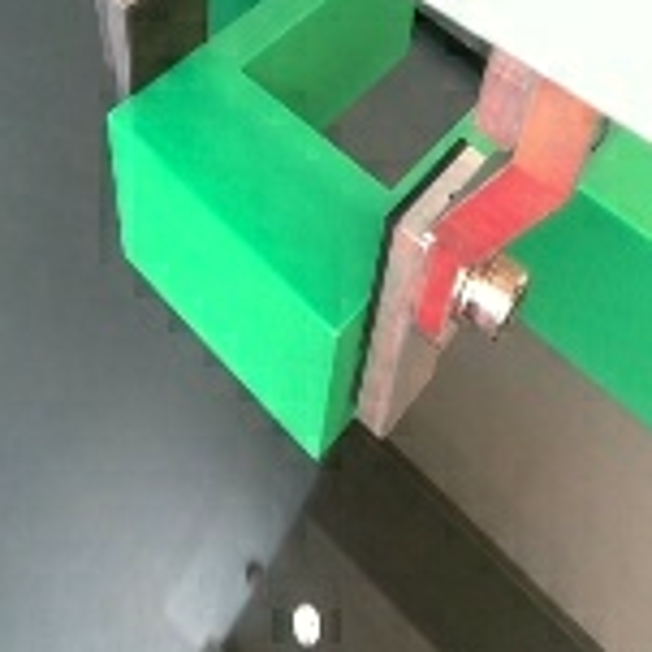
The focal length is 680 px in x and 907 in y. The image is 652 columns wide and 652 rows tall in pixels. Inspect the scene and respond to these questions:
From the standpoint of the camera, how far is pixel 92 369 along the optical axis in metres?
0.285

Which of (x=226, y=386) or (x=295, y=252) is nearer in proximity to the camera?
(x=295, y=252)

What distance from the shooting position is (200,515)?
0.271 metres

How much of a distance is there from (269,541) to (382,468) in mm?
55

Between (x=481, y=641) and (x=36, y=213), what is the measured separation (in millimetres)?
235

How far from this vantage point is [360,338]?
13.3 centimetres

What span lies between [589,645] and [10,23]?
1.086 ft

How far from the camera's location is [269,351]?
140 mm

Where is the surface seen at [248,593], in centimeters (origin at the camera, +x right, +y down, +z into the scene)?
(-3.1, 8.0, 26.3)

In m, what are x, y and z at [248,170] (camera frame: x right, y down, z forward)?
(-0.016, -0.024, 0.142)

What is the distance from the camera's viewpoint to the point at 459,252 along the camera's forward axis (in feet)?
0.368

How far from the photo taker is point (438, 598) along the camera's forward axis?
250 millimetres

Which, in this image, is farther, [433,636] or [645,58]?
[433,636]

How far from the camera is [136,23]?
145 mm

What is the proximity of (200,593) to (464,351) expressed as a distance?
134 millimetres

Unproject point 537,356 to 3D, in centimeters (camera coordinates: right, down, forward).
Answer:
(8.8, 1.0, 30.1)

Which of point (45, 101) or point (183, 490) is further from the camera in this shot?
point (45, 101)

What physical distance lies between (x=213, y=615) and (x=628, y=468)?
0.173 meters

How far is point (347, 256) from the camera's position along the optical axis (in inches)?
5.24

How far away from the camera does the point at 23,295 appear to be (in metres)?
0.292

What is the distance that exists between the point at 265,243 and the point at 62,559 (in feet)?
0.594

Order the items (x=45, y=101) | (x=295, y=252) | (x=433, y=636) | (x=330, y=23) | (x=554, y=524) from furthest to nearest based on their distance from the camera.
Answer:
(x=45, y=101), (x=554, y=524), (x=433, y=636), (x=330, y=23), (x=295, y=252)

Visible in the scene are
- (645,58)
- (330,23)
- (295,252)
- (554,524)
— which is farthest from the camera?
(554,524)
